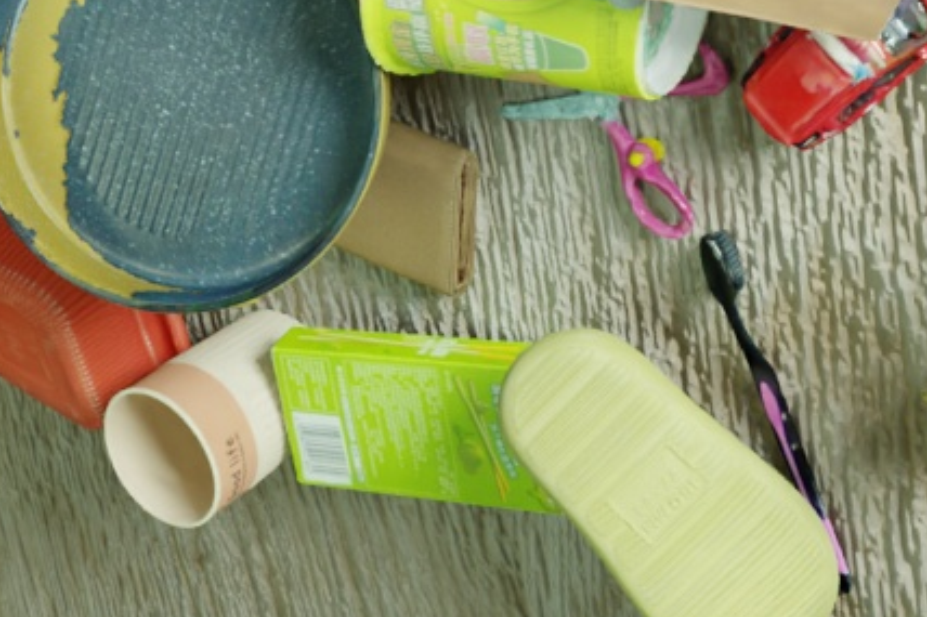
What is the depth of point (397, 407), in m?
1.007
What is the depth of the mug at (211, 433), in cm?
109.1
